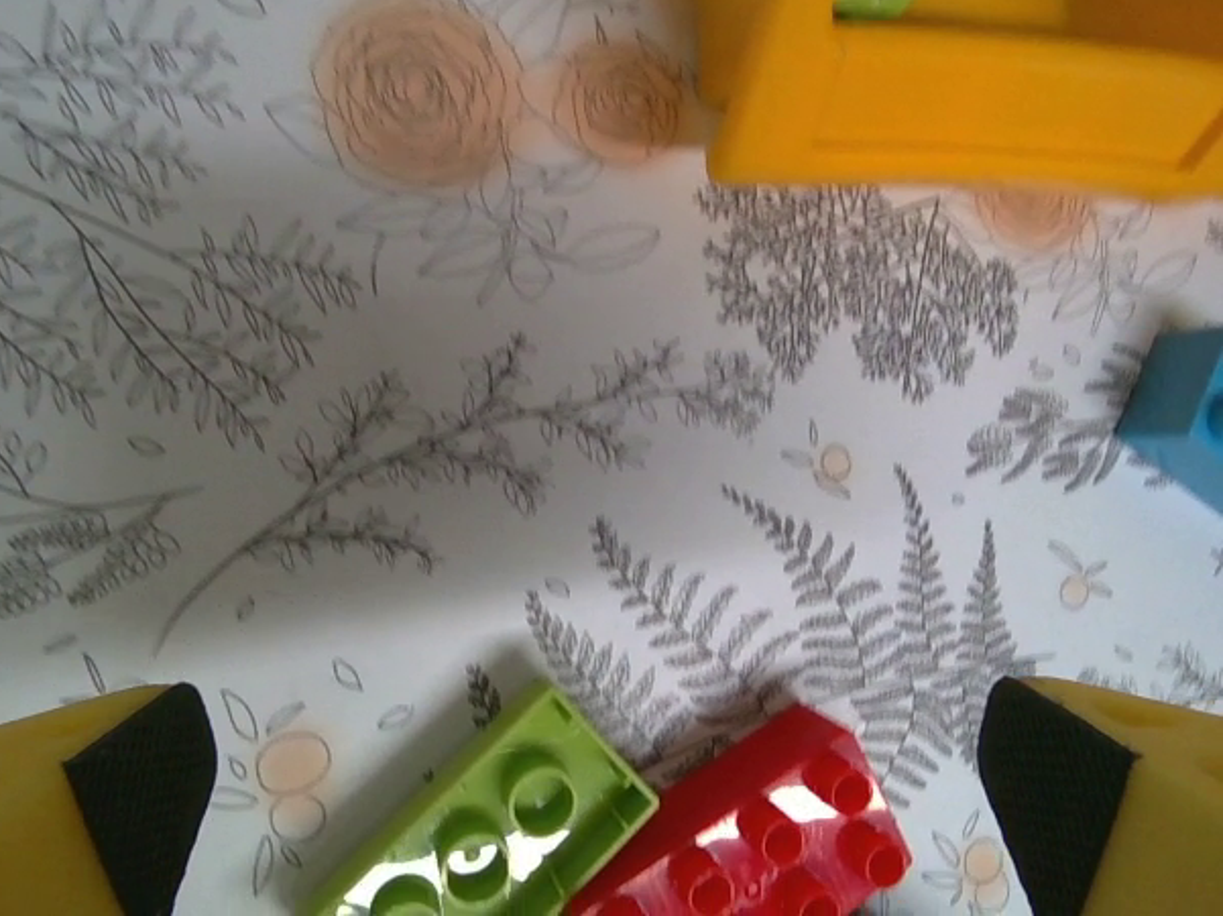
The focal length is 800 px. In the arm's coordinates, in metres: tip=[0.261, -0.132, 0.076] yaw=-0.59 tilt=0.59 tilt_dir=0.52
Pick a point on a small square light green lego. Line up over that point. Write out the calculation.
Small square light green lego: at (528, 813)
Going straight down, the gripper lands at: (499, 629)
Gap right in the image ≈ 0.003 m
Gap up in the image ≈ -0.032 m
Image right, in the arm's axes = (cos(yaw), sin(yaw)) = (cos(-0.59), sin(-0.59)) = (0.831, -0.556)
Image up, in the arm's axes = (-sin(yaw), cos(yaw)) = (0.556, 0.831)
Move = gap right * image right + gap up * image up = 0.003 * (0.831, -0.556) + (-0.032) * (0.556, 0.831) = (-0.015, -0.028) m
Goal = tip + move = (0.261, -0.132) + (-0.015, -0.028) = (0.246, -0.160) m
Length of the move = sqrt((-0.015)^2 + (-0.028)^2) = 0.032 m
Lined up before moving (within 0.02 m)? 0.032 >= 0.02, so no
